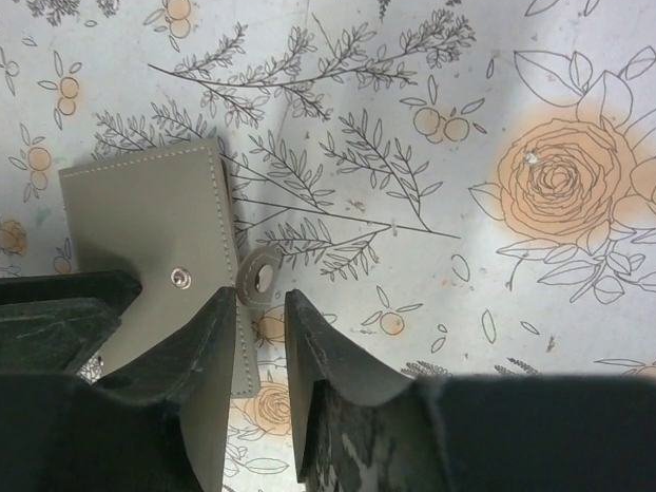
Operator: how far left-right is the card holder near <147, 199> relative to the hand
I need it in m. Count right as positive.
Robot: -0.046
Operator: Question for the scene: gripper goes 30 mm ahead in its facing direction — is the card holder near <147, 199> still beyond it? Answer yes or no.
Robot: Yes.
